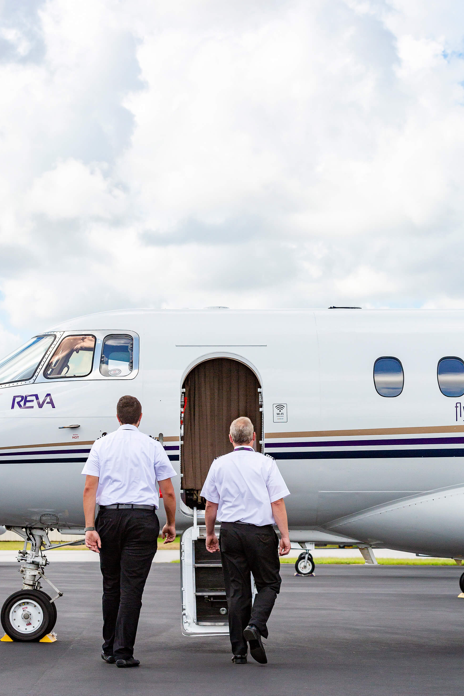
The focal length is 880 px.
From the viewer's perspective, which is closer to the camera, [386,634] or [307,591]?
[386,634]

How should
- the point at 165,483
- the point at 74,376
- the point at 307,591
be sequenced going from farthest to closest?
the point at 307,591, the point at 74,376, the point at 165,483

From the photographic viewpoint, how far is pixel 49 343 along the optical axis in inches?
400

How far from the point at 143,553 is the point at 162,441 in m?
1.76

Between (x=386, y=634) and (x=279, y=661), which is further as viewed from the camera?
(x=386, y=634)

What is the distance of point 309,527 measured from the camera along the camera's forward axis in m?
10.4

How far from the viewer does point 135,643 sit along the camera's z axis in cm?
1014

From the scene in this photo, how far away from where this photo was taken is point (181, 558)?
9.14 metres

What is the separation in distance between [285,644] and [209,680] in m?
2.84

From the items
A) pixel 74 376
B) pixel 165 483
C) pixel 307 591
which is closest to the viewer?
pixel 165 483

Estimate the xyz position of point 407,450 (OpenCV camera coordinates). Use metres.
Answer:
(1.97, 1.16, 9.93)

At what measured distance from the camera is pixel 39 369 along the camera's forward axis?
1003cm

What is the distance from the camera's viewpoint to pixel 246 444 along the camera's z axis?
860 cm

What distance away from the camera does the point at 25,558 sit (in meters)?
9.89

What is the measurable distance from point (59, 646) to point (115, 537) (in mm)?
2308

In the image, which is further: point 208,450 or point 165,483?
point 208,450

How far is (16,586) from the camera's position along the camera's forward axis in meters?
20.7

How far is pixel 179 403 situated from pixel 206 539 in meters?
1.73

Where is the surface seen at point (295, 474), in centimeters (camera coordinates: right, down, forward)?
(71, 141, 985)

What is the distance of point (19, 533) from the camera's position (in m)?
10.4

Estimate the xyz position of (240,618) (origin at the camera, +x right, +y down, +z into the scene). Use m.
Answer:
(0.08, 2.55, 8.33)

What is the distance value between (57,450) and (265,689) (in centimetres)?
369

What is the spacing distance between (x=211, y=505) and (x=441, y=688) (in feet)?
8.40
